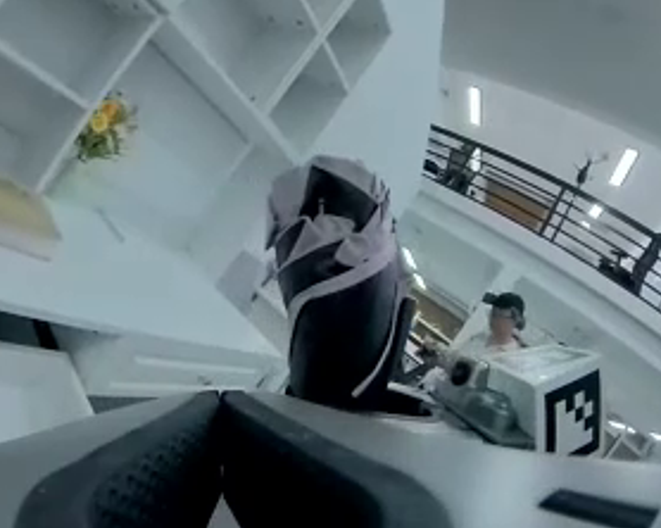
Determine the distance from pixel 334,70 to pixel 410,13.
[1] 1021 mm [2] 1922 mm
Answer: 1
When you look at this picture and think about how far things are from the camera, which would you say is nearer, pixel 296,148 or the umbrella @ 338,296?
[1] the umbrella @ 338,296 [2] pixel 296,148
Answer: 1
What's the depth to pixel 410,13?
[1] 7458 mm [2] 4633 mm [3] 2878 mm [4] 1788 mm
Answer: 4
